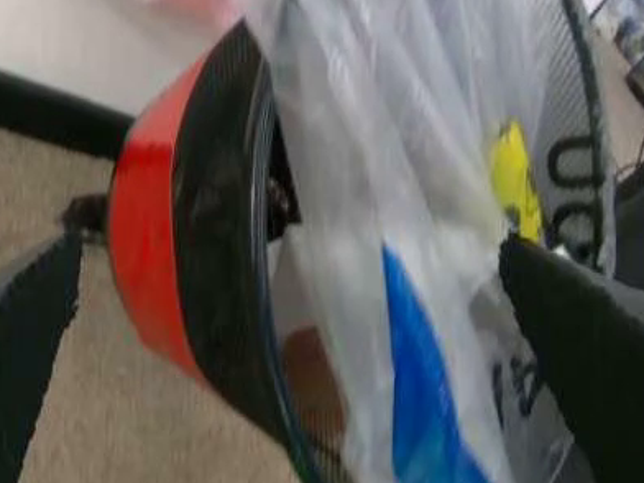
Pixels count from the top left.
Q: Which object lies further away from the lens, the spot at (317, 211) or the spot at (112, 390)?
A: spot at (112, 390)
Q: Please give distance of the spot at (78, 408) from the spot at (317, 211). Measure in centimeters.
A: 33.5
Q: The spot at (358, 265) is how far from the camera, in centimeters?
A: 18.2
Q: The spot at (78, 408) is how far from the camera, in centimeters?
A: 42.3
